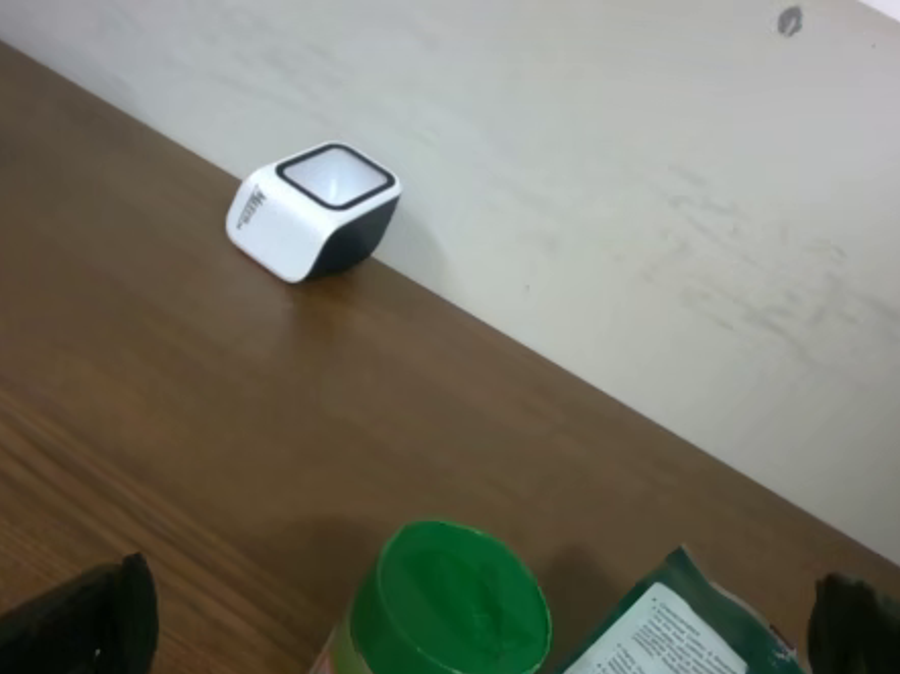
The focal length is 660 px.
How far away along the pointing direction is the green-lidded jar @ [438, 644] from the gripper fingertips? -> 7.5 centimetres
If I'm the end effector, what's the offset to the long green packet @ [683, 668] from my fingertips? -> 8.9 centimetres to the right, 15.7 centimetres down and 12.5 centimetres forward
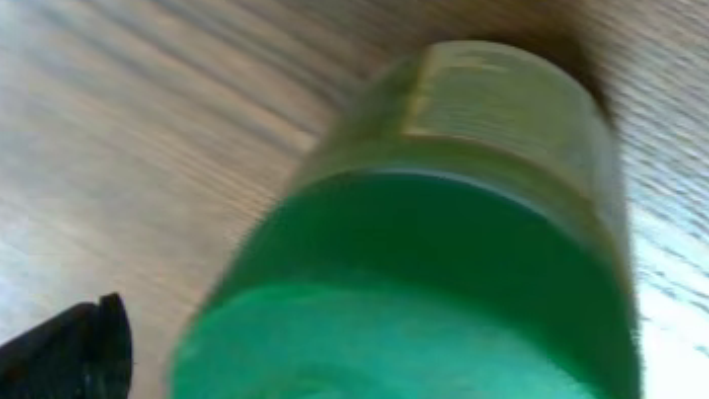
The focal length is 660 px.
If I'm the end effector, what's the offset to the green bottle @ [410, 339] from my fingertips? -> 0.0 centimetres to the right, 1.6 centimetres up and 1.5 centimetres back
